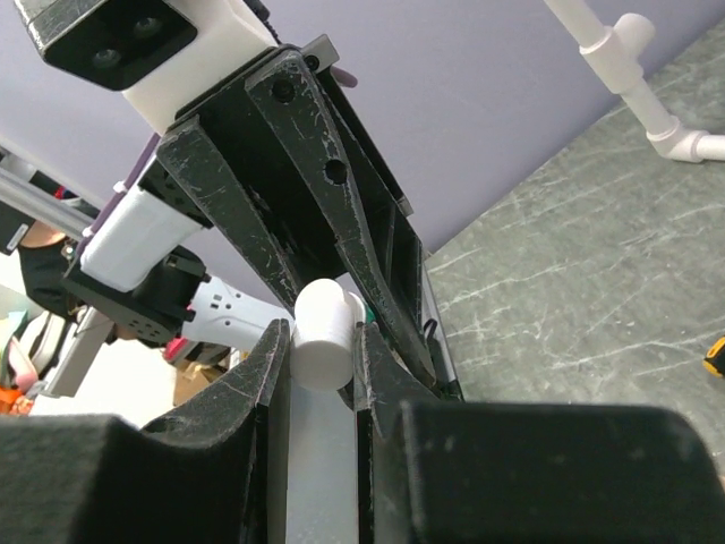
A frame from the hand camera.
What is the depth value of the surface at (130, 237), in cm? Answer in JSON.
=> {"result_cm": 39.2}
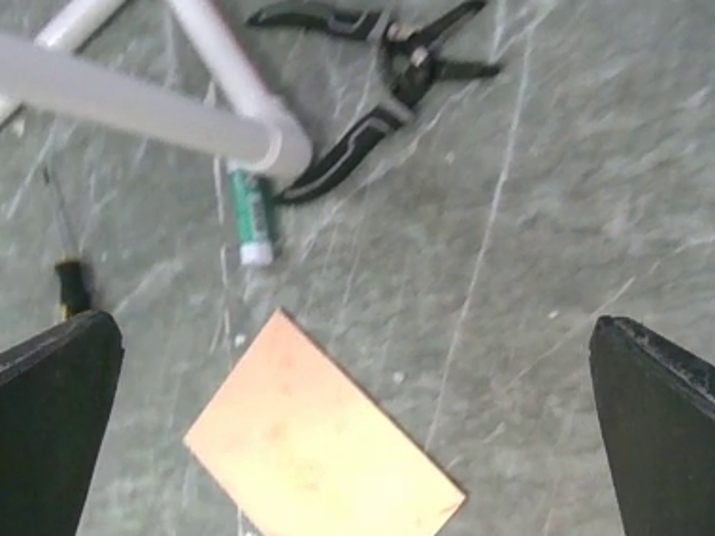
What is the depth value of the surface at (644, 404), in cm? Answer in JSON.
=> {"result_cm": 11.8}
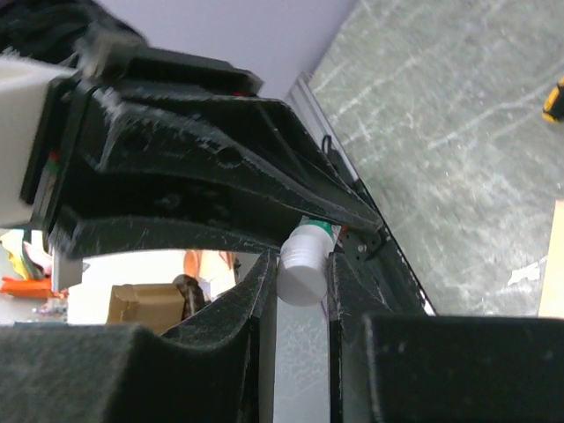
What is the depth value of the surface at (379, 287), in cm? Answer in JSON.
=> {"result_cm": 55.0}
